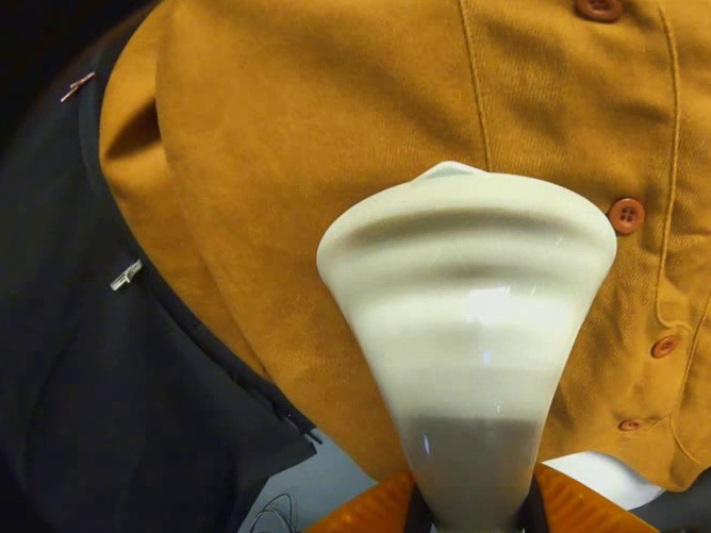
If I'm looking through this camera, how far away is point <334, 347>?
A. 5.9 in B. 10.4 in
A
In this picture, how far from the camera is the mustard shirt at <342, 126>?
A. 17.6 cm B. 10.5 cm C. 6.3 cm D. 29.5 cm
B
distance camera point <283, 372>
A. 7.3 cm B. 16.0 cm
B
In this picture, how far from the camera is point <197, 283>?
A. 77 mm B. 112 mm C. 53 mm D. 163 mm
D
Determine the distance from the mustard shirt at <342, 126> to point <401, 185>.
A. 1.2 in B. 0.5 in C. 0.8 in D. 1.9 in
A
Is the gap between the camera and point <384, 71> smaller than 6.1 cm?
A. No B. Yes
A
